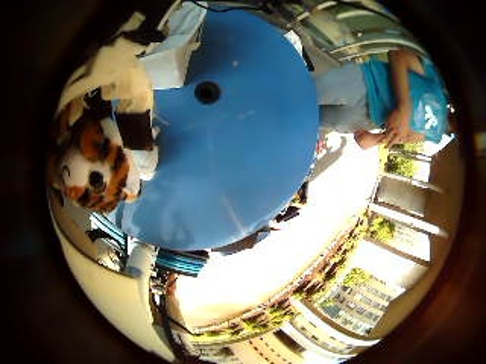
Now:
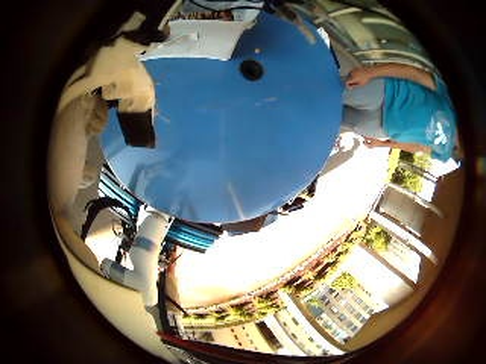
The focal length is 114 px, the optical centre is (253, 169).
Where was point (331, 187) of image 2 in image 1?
[324, 189]
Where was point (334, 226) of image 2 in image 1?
[335, 226]
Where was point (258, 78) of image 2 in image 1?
[217, 99]
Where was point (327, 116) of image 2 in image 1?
[301, 124]
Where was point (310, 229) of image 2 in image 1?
[310, 234]
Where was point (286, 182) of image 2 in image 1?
[264, 202]
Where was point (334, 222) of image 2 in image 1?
[334, 221]
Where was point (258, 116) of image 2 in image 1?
[221, 140]
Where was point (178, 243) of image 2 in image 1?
[168, 269]
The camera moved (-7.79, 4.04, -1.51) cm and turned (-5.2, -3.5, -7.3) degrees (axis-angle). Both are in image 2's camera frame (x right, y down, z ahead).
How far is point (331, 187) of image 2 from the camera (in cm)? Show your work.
Same point in image 1: (324, 189)
Lens distortion: too large to triangulate
Estimated depth ≈ 243.0 cm
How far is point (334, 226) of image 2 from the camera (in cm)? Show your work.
Same point in image 1: (335, 226)
Lens distortion: too large to triangulate
Estimated depth ≈ 340.5 cm
